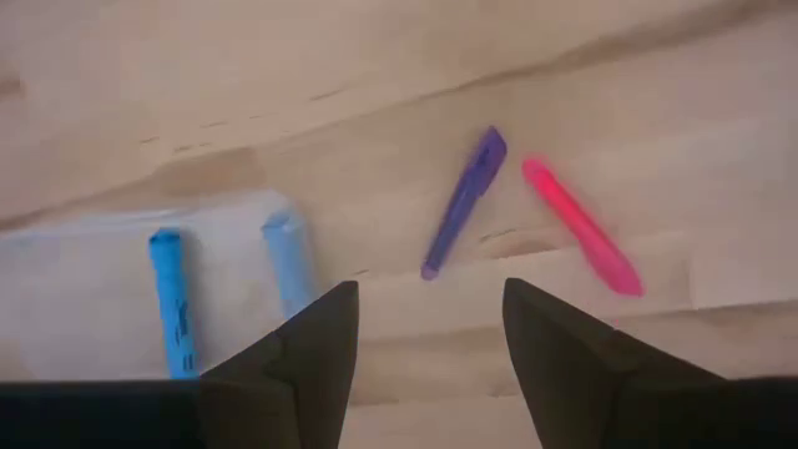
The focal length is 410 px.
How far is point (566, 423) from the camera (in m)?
0.075
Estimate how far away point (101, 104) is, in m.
0.246
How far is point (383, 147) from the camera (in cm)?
21.5
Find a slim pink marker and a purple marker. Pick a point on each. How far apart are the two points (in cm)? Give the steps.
Slim pink marker: at (611, 263), depth ≈ 20.6 cm
Purple marker: at (486, 161), depth ≈ 20.2 cm
Offset across the image ≈ 8.3 cm
Depth offset = 20.6 - 20.2 = 0.4 cm
Straight-line distance = √(offset across the image² + depth offset²) = √(8.3² + 0.4²) = 8.3 cm
